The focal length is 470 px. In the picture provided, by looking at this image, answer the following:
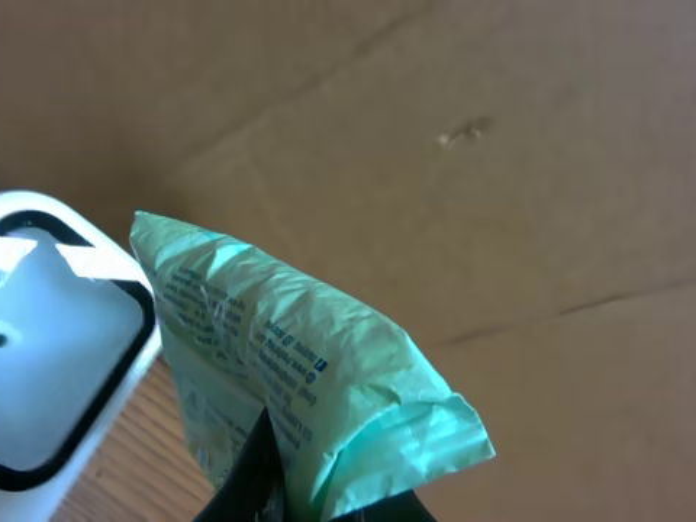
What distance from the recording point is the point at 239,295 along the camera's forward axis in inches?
3.91

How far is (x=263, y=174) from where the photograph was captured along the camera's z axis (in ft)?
0.68

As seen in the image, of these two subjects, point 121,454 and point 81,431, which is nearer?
point 81,431

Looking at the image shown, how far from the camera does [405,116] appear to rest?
180 millimetres

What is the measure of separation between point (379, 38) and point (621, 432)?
22.8 cm

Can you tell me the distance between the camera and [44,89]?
20.8 centimetres

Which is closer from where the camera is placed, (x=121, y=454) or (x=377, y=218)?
(x=377, y=218)

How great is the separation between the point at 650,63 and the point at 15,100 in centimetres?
26.3

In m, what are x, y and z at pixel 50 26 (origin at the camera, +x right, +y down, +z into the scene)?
(-0.126, -0.099, 0.190)

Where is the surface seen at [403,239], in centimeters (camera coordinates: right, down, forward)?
(2.4, -0.9, 21.0)

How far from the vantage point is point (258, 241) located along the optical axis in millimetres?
228

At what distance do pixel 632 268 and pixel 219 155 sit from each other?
0.18 m

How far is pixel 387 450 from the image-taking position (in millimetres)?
72

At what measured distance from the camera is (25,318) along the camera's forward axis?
6.35 inches

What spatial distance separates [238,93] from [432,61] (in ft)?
0.25

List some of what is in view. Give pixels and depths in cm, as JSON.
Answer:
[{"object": "pale green printed packet", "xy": [286, 361], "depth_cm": 8.4}, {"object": "cardboard wall", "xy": [516, 173], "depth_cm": 18.3}]

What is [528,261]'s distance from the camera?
0.667 feet

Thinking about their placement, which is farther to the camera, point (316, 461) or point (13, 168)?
point (13, 168)
